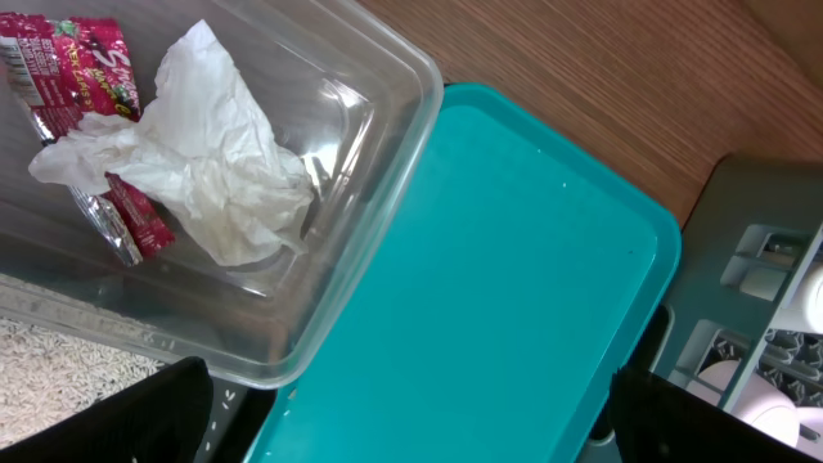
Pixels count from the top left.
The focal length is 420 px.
[request] Robot self-check: advance 240 mm in gripper direction; still short of the white tissue?
(A) Yes
(B) No
[reply] (B)
[request] Robot self-check: advance 300 mm in gripper direction; still short of the red wrapper?
(A) Yes
(B) No
[reply] (B)
[request] Q: in the gripper's own frame, how should the end effector translate to align with the red wrapper?
(A) 184 mm right and 58 mm up
(B) 184 mm right and 58 mm down
(C) 184 mm left and 58 mm down
(D) 184 mm left and 58 mm up
[reply] (D)
[request] What would it take, sideways and vertically, for the arm to point at the white tissue?
(A) 121 mm right and 8 mm up
(B) 121 mm left and 8 mm up
[reply] (B)
